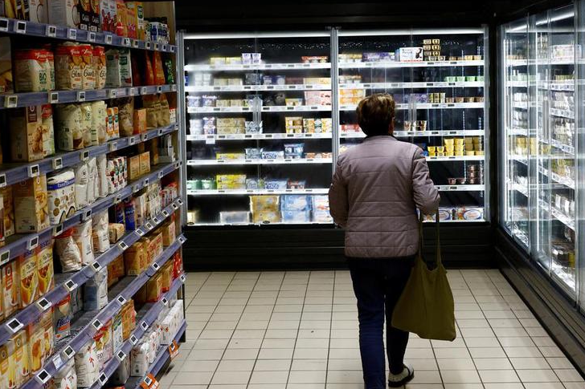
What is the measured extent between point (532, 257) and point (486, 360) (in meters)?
1.40

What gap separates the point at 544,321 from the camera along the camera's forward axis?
5103 mm

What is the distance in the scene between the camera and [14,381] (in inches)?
111

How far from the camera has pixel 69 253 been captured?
332cm

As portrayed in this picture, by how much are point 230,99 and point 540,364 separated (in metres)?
4.17

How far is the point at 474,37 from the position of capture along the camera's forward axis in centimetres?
713

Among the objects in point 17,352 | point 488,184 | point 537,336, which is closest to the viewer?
point 17,352

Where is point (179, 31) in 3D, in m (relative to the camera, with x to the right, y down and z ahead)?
(-1.08, -1.57, 7.13)

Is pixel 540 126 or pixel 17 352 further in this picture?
pixel 540 126

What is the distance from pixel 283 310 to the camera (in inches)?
234

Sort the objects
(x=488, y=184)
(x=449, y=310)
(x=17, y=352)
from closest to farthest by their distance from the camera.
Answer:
(x=17, y=352), (x=449, y=310), (x=488, y=184)

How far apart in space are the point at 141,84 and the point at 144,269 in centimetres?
111

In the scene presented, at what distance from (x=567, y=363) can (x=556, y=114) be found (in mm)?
1717

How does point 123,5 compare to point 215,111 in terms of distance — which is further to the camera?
point 215,111

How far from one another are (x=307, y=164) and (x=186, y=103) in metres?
1.36

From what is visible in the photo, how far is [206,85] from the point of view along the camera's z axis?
24.4 ft

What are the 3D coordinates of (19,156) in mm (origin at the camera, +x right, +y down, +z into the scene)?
(-1058, -152, 3000)

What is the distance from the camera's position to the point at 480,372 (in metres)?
4.47

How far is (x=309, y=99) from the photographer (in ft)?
23.8

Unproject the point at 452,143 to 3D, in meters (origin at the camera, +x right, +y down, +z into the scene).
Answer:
(1.59, -0.50, 7.13)

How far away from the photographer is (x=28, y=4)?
10.1 ft

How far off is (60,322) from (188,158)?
14.5ft

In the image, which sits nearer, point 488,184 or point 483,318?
point 483,318
